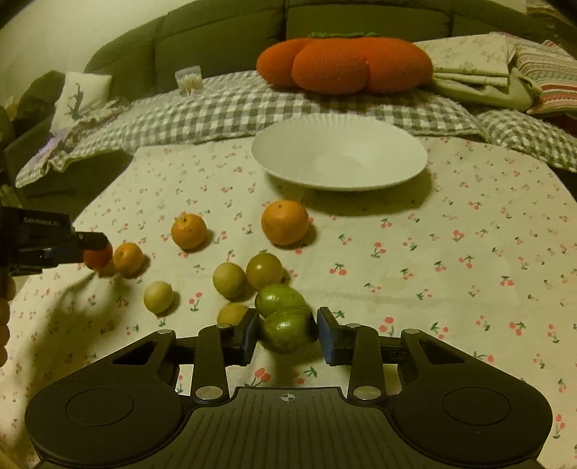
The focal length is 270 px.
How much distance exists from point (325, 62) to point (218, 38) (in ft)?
2.315

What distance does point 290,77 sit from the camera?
39.5 cm

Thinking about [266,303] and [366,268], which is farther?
[366,268]

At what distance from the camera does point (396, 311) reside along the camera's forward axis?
17.5 centimetres

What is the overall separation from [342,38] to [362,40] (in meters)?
0.037

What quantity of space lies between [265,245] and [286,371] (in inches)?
4.70

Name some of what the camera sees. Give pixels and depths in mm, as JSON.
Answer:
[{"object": "cream cherry-print cloth", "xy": [451, 224], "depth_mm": 232}, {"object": "white ribbed bowl", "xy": [339, 155], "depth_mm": 340}, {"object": "grey-checked sofa", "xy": [216, 105], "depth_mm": 445}, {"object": "green oval fruit", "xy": [289, 330], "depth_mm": 124}]

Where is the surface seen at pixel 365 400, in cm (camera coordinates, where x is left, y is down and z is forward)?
(-1.8, 3.6, 5.5)

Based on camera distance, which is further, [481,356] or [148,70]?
[148,70]

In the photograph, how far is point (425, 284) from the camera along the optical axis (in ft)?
0.613

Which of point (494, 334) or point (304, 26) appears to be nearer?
point (494, 334)

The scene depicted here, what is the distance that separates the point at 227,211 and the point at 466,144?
0.364 meters

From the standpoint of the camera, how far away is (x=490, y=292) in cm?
17.0

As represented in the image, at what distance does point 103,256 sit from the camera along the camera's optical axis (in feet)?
0.747

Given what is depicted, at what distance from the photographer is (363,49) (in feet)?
1.122

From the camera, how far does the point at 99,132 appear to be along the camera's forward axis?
58.0 centimetres

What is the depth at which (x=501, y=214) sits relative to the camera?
23.1cm

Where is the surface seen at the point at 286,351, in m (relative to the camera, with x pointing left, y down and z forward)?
(0.002, 0.049, 0.124)
